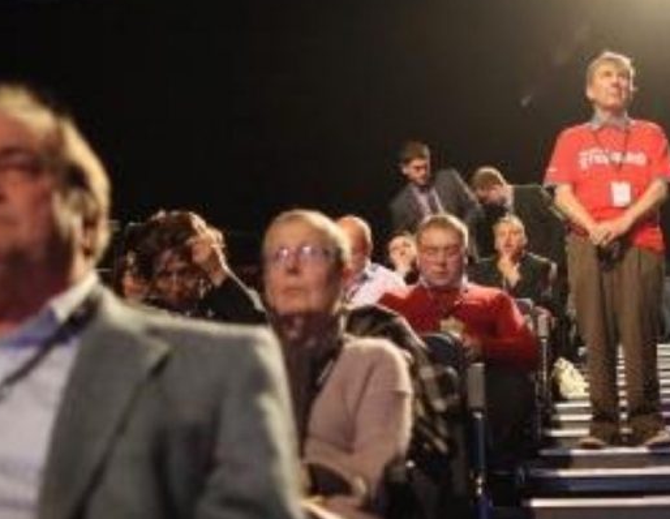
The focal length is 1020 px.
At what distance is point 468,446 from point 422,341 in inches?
15.3

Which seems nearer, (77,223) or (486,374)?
(77,223)

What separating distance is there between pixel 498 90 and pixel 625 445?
7500mm

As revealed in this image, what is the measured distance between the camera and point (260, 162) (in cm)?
1081

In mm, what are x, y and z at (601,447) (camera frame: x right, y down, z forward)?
(1153, 814, 4292)

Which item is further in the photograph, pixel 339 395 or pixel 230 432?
pixel 339 395

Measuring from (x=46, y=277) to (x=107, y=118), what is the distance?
9097mm

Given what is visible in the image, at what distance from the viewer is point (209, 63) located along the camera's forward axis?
10030 mm

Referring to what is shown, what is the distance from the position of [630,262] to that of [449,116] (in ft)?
24.5

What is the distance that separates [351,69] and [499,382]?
720 centimetres

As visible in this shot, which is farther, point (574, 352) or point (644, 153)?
point (574, 352)

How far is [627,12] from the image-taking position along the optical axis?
10401 mm

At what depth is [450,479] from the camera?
3183 millimetres

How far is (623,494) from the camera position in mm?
3908

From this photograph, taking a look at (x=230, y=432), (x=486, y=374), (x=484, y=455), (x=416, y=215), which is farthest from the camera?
(x=416, y=215)

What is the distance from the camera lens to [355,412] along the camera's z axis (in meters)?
2.52

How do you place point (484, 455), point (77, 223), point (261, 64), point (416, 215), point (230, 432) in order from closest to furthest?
1. point (230, 432)
2. point (77, 223)
3. point (484, 455)
4. point (416, 215)
5. point (261, 64)

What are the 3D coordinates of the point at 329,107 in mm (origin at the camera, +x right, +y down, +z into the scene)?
(-45, -1609, 11189)

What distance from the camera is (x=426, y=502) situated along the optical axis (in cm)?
277

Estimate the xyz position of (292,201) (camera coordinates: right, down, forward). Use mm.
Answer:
(-430, -597, 10932)

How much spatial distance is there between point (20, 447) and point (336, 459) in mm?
1248

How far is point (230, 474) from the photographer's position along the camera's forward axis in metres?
1.20

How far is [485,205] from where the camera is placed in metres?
8.19
